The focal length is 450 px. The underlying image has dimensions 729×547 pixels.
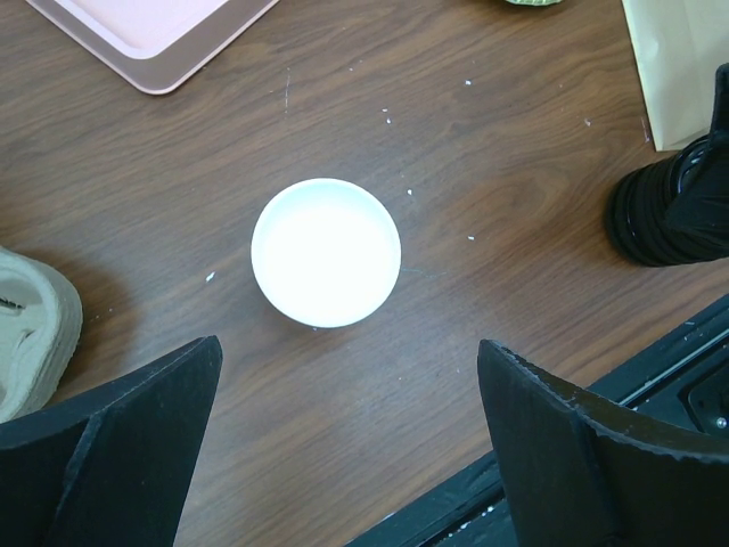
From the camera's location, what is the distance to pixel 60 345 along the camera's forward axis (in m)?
0.259

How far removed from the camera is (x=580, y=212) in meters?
0.401

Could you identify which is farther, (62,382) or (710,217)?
(62,382)

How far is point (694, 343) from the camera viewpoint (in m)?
0.410

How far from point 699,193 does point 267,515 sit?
36.6cm

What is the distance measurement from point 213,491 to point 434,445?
170 mm

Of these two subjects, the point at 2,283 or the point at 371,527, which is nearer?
the point at 2,283

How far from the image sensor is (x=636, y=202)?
1.205ft

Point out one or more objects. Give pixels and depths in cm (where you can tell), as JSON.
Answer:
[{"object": "cardboard carrier", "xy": [34, 331]}, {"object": "takeout coffee cup", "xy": [326, 252], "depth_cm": 26.2}]

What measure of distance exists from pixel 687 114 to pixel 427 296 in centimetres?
28.5

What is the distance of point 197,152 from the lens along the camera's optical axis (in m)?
0.345

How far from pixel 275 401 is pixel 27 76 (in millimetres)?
305

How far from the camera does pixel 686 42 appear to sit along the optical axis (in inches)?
15.11

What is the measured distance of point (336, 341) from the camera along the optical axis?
0.348 m

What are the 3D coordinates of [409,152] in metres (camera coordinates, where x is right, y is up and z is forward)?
(0.032, 0.106, 0.377)

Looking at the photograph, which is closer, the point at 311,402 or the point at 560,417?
the point at 560,417

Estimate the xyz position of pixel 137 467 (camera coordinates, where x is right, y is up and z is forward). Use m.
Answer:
(-0.051, -0.042, 0.096)

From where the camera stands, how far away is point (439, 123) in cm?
38.5
